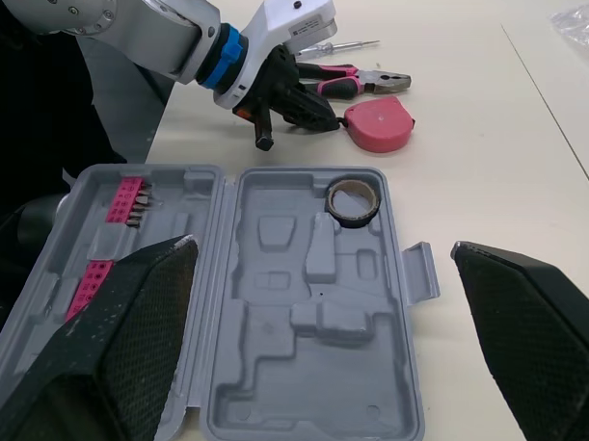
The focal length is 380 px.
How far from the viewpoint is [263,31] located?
274 millimetres

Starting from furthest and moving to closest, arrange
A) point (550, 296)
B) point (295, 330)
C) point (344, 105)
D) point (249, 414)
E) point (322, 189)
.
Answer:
point (344, 105) → point (322, 189) → point (295, 330) → point (249, 414) → point (550, 296)

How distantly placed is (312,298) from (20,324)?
185 mm

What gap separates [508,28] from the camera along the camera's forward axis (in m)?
0.466

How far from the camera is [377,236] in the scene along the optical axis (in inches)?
10.81

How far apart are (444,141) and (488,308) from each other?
297 mm

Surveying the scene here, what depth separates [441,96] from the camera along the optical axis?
1.269 ft

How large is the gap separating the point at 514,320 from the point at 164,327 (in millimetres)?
71

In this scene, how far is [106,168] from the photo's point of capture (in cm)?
31.2

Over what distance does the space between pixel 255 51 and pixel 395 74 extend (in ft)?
0.574

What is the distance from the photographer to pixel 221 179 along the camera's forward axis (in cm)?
30.0

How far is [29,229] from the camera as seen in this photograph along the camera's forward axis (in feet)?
1.105

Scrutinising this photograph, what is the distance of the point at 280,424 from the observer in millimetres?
206

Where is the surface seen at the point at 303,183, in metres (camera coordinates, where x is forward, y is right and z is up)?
(0.306, 0.007, 0.030)

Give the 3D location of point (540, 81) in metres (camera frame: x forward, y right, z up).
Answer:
(0.403, 0.269, 0.152)

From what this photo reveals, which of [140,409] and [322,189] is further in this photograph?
[322,189]

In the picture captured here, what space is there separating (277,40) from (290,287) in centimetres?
17.9

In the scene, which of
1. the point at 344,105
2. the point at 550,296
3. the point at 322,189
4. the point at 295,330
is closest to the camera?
the point at 550,296

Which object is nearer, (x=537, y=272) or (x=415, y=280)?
(x=537, y=272)

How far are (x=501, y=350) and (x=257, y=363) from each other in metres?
0.171

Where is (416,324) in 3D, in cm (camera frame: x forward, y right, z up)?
(24.5, 8.1, -6.9)

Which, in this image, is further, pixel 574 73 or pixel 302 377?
pixel 574 73

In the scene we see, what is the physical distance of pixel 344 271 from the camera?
25.8 cm
